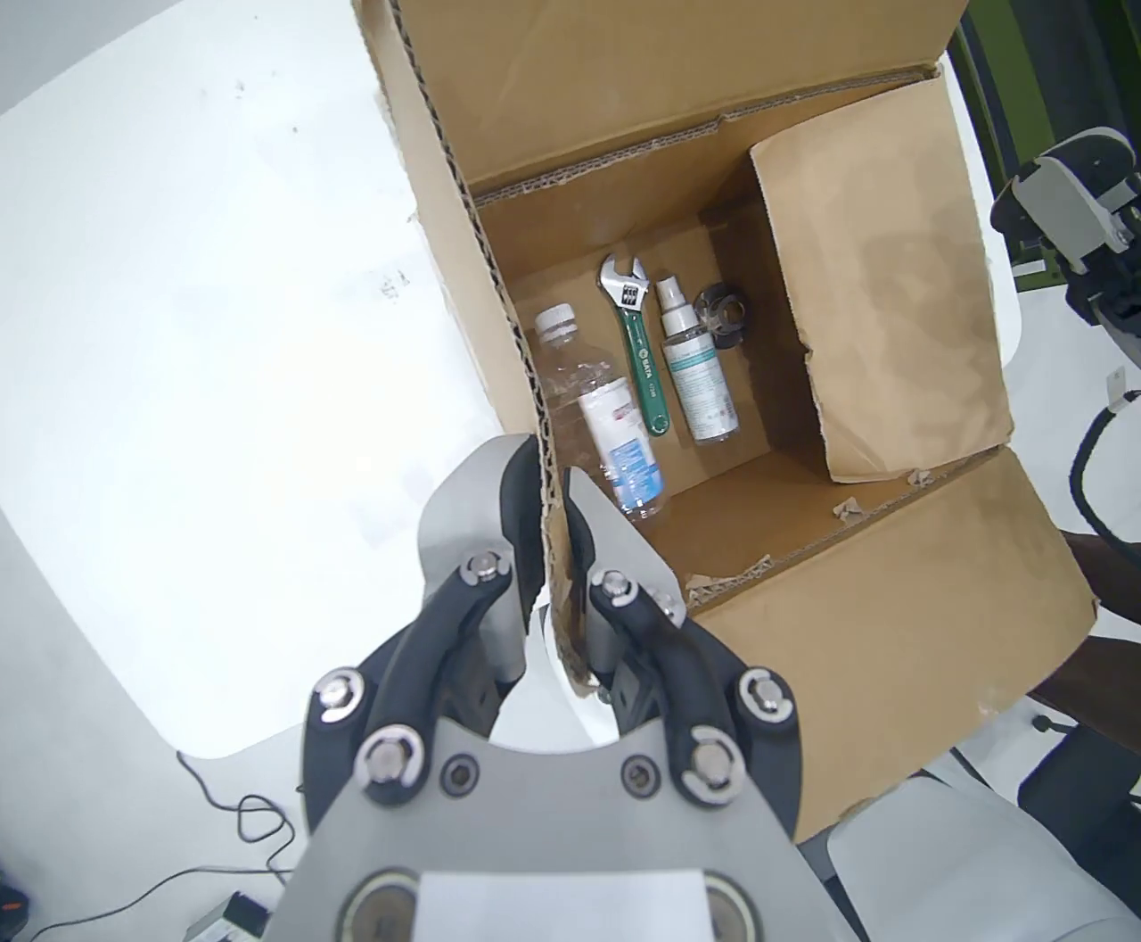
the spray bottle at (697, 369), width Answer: 0.039 m.
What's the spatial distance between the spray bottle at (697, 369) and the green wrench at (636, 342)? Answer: 0.052 m.
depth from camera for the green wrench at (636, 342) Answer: 0.334 m.
